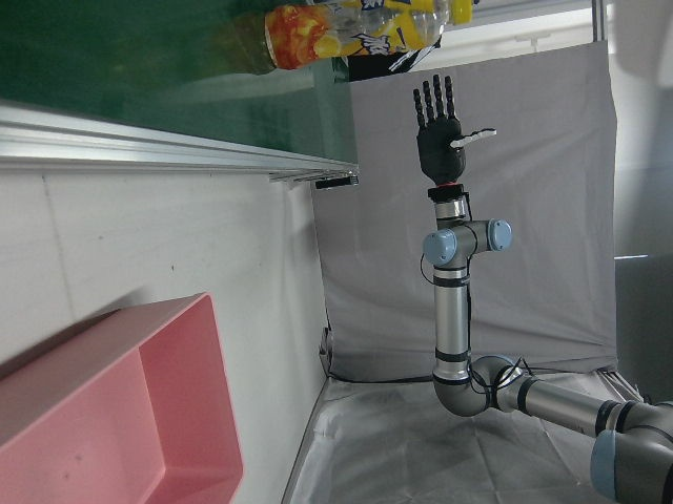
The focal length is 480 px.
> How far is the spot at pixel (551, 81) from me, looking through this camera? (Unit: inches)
56.5in
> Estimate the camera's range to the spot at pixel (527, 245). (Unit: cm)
152.1cm
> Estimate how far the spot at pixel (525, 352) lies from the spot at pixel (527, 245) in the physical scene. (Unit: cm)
35.3cm
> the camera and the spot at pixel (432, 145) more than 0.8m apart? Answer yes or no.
yes
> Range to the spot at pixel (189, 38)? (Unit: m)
0.334m
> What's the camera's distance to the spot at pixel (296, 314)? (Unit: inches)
50.9in
